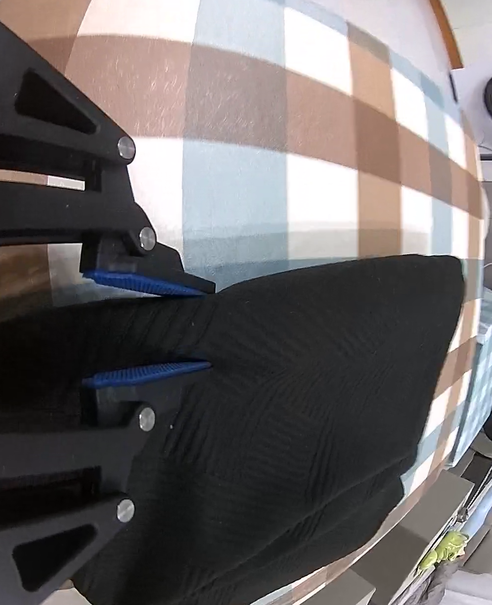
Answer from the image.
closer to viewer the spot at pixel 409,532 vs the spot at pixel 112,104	the spot at pixel 112,104
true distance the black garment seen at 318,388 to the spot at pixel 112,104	9 inches
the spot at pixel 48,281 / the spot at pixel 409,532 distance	46 inches
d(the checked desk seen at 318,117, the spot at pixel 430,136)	9 inches
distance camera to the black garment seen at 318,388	7 inches
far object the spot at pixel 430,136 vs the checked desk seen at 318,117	the spot at pixel 430,136
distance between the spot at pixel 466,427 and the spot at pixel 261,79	60 inches
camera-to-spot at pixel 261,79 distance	7 inches
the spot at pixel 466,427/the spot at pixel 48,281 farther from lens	the spot at pixel 466,427
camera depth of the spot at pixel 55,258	5 inches
